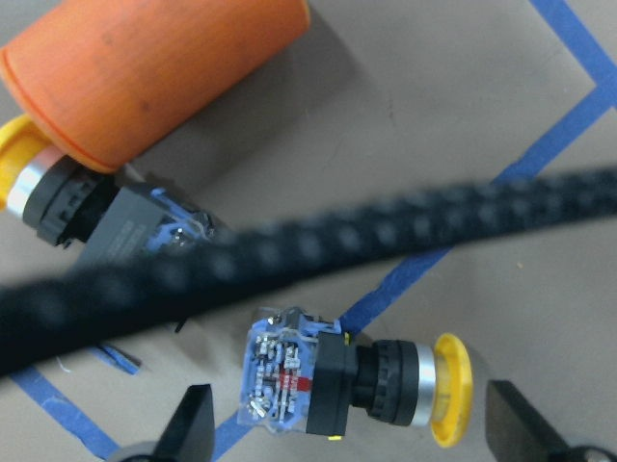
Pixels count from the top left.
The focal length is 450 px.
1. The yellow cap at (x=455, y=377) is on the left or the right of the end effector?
right
